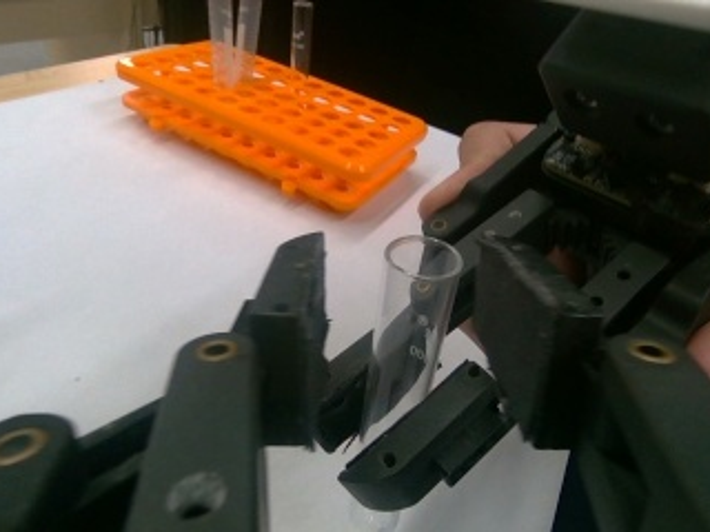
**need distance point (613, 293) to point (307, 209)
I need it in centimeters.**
Close to 27.0 centimeters.

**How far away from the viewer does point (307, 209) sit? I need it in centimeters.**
36.2 centimeters from the camera.

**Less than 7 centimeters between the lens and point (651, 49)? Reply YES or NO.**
NO

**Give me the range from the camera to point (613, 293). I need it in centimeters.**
Approximately 11.5 centimeters.

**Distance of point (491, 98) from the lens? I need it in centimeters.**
103.5 centimeters from the camera.

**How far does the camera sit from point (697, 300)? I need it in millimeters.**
I'd say 103 millimeters.

